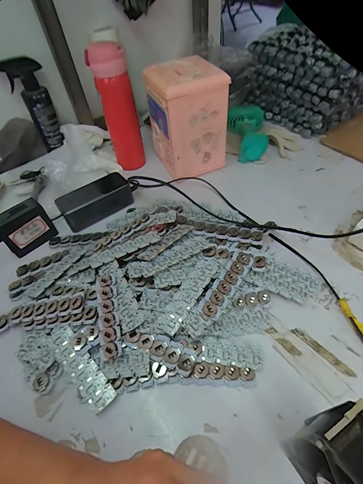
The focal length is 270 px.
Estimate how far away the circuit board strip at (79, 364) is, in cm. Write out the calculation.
Opposite edges: (53, 329), (106, 406)
True size ≈ 11.2 cm
Size in pixels = √((106 - 53)² + (406 - 329)²) = 93 px
Distance = focal length × true size / size in pixels = 270 × 11.2 / 93 = 32.5 cm
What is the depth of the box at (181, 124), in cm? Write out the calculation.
Opposite edges: (186, 57), (186, 177)
True size ≈ 24.2 cm
Size in pixels = 177 - 57 = 120 px
Distance = focal length × true size / size in pixels = 270 × 24.2 / 120 = 54.5 cm
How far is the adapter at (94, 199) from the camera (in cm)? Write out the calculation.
Opposite edges: (63, 217), (129, 184)
True size ≈ 13.6 cm
Size in pixels = √((129 - 63)² + (217 - 184)²) = 74 px
Distance = focal length × true size / size in pixels = 270 × 13.6 / 74 = 49.6 cm
